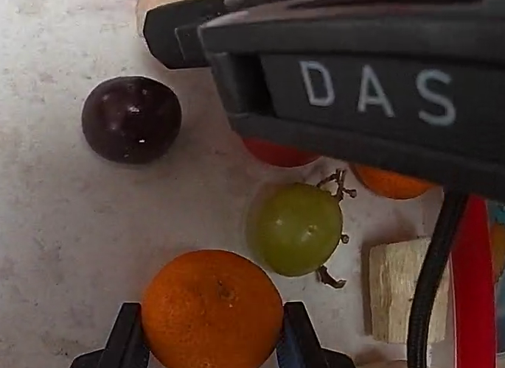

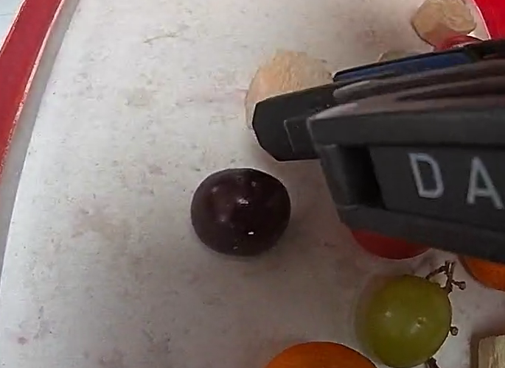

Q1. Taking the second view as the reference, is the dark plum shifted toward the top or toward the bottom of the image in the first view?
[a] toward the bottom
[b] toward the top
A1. b

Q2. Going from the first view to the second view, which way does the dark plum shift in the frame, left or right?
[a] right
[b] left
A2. a

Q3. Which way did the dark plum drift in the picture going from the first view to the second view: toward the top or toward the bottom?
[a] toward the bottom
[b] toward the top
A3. a

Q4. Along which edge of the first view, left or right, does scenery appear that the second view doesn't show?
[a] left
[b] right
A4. b

